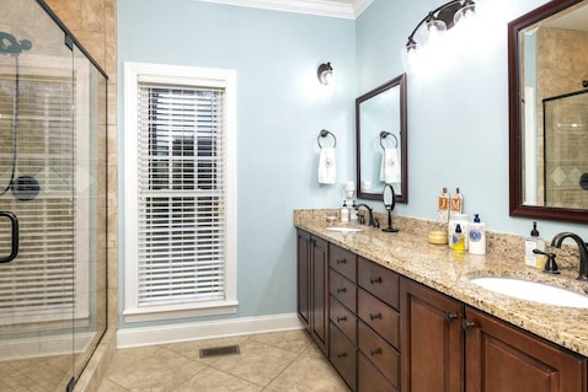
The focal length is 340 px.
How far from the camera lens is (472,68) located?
1.83m

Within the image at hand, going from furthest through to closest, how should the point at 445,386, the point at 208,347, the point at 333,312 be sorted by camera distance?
1. the point at 208,347
2. the point at 333,312
3. the point at 445,386

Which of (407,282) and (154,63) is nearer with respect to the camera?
(407,282)

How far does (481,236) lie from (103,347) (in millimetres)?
2438

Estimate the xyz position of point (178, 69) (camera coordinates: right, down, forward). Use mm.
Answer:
(-920, -1010, 2633)

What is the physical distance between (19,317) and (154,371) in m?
1.03

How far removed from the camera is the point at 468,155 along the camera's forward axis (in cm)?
188

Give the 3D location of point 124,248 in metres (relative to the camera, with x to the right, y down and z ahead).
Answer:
(-1.32, 0.41, 2.58)

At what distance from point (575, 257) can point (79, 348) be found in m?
2.56

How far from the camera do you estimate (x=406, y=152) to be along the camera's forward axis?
2398mm

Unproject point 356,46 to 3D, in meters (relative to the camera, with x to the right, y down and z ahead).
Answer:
(0.55, -1.36, 3.07)

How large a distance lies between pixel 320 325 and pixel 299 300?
19.6 inches

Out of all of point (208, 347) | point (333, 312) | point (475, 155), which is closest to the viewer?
point (475, 155)

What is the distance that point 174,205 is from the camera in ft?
8.97

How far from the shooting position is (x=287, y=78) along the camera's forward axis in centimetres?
291

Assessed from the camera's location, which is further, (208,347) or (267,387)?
(208,347)

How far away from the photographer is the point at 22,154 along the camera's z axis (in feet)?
5.00

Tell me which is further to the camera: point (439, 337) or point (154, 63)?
point (154, 63)

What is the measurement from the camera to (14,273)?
147 centimetres

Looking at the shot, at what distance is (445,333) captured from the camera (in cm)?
118

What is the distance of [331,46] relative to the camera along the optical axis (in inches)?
119

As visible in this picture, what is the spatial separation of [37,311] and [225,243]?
4.45ft

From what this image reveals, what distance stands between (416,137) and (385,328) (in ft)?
4.26
